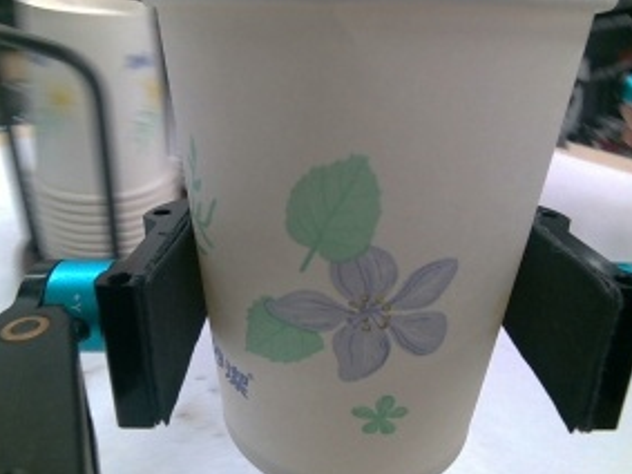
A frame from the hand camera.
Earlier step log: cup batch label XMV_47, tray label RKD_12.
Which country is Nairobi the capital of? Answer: Nairobi is the capital of Kenya.
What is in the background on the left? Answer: A stack of paper cups
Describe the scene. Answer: A pale paper cup decorated with a flower and green leaves sits between two black gripper jaws. More cups are stacked behind it on the left, next to a dark curved bar. The surface below is whitish, and the background is blurry.
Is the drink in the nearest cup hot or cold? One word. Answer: Unknown
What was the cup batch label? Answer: The cup batch label was XMV_47.
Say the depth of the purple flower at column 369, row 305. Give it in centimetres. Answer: about 7.3cm
